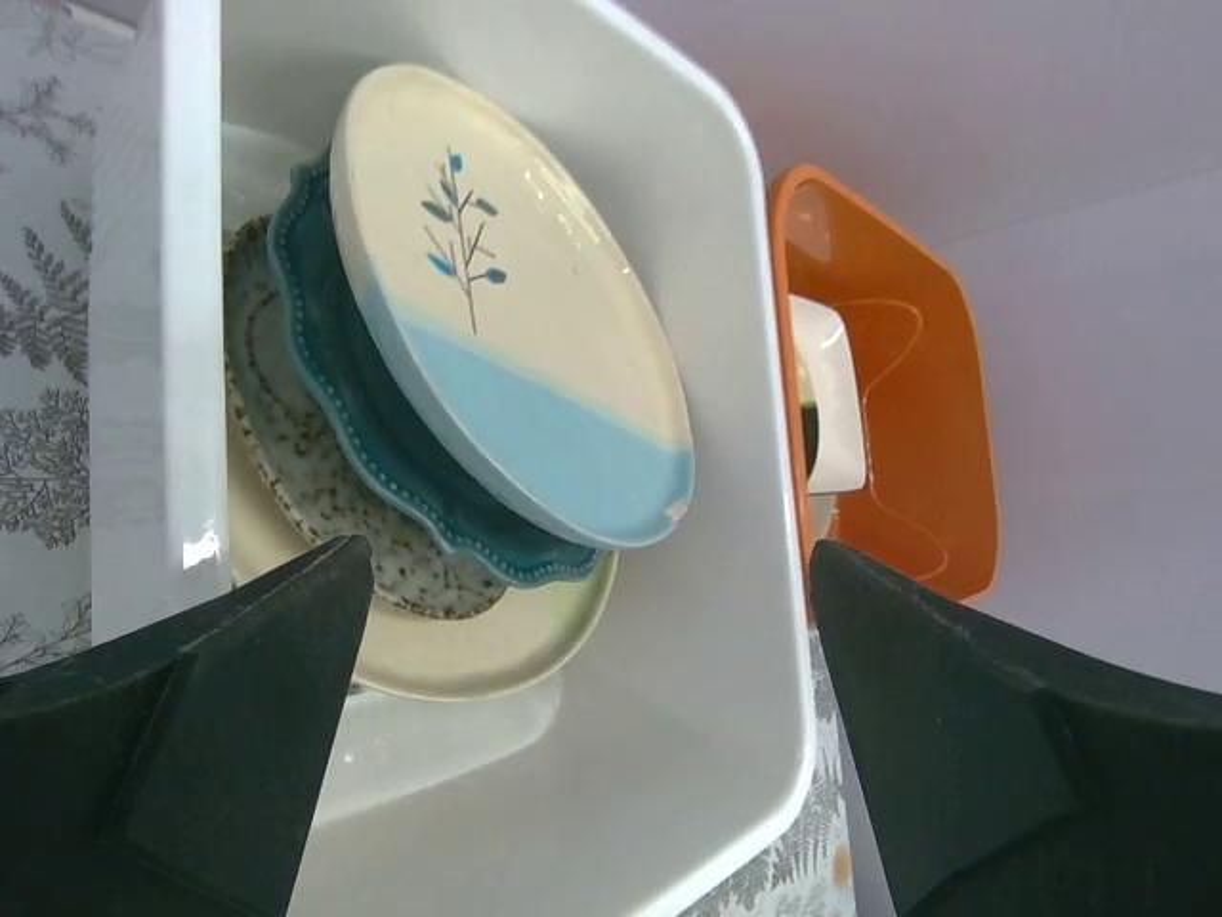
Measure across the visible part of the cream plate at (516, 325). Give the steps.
Actual size: about 19.0 cm
Edges: (356, 87), (658, 540)
Apparent size = sqrt((658 - 356)^2 + (540 - 87)^2) = 544 px
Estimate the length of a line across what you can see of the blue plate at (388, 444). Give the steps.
Actual size: about 15.6 cm
Edges: (273, 216), (528, 585)
Apparent size = sqrt((528 - 273)^2 + (585 - 216)^2) = 449 px
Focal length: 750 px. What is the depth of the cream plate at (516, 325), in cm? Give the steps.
Depth = focal length * actual size / apparent size = 750 * 19.0 / 544 = 26.2 cm
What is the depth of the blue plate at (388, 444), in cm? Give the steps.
Depth = focal length * actual size / apparent size = 750 * 15.6 / 449 = 26.1 cm
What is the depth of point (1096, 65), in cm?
43.6
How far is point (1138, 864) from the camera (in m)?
0.063
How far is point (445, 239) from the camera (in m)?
0.264
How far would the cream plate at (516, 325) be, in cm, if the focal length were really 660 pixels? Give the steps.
Depth = focal length * actual size / apparent size = 660 * 19.0 / 544 = 23.1 cm
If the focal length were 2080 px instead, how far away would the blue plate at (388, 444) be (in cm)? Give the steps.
Depth = focal length * actual size / apparent size = 2080 * 15.6 / 449 = 72.3 cm
